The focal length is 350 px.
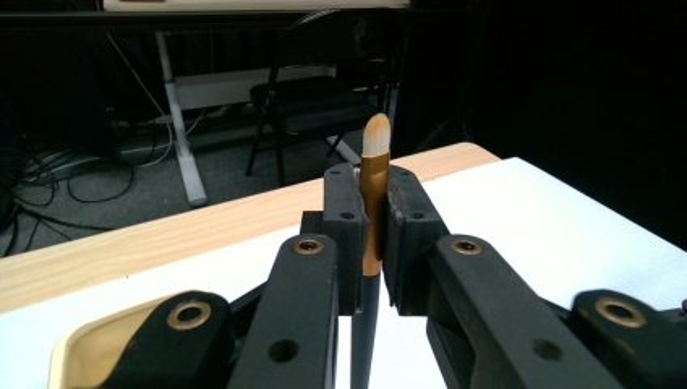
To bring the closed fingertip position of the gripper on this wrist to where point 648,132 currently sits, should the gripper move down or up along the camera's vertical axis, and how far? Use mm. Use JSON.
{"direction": "up", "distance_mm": 159}

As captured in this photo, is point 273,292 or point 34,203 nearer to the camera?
point 273,292

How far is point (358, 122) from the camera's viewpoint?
122.9cm

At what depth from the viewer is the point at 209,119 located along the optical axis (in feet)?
6.373

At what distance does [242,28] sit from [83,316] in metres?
0.844

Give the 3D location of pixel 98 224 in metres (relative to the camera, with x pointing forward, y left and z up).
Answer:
(1.262, 0.883, -0.112)

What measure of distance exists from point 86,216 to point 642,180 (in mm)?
1769

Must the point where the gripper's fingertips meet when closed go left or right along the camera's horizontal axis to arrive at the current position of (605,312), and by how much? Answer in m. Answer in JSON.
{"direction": "right", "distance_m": 0.034}

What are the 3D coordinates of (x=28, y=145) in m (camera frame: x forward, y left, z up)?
(1.560, 1.405, 0.218)

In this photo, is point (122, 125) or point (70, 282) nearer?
point (70, 282)

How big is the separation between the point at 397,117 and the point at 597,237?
1013 millimetres

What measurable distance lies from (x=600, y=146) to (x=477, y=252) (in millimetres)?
1148

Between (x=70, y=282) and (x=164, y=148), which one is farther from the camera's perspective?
(x=164, y=148)

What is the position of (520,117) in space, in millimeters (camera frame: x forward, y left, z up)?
(1211, -622, 264)

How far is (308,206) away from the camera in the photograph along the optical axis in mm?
476

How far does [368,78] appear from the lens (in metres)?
1.798

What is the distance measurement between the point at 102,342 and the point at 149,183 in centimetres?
144.1

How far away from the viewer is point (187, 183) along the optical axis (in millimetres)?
1433

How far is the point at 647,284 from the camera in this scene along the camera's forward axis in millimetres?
387

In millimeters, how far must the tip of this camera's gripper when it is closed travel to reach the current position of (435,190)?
401

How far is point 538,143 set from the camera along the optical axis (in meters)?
1.162

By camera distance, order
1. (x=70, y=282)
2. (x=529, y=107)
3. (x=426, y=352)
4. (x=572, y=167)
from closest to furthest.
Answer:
(x=426, y=352) → (x=70, y=282) → (x=572, y=167) → (x=529, y=107)

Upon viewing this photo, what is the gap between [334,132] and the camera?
3.958 feet

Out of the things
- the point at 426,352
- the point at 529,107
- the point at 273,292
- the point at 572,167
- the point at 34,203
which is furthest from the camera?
the point at 34,203

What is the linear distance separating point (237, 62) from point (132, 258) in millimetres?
1569

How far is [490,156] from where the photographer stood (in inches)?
24.79

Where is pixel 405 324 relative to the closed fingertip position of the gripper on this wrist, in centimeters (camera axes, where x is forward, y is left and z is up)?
(20.9, -4.8, -11.4)
